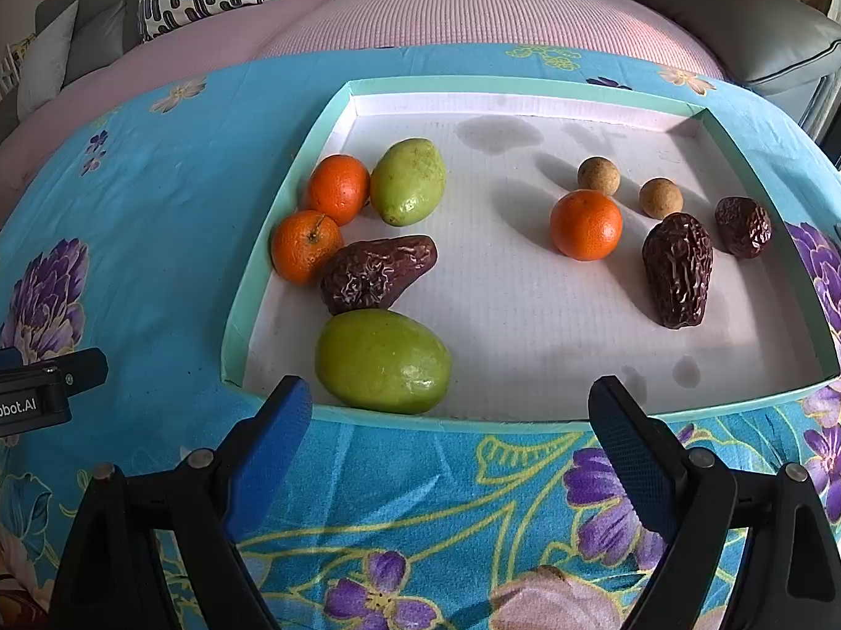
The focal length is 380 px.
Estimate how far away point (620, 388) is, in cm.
9.5
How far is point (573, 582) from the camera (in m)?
0.100
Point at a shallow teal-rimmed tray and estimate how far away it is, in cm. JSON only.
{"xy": [509, 89], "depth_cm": 25.3}
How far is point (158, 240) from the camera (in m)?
0.208
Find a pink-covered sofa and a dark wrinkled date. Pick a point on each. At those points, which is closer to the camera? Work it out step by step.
Pink-covered sofa: at (486, 14), depth ≈ 42.5 cm
Dark wrinkled date: at (376, 272), depth ≈ 15.5 cm
Comparison: 15.5 < 42.5
Answer: dark wrinkled date
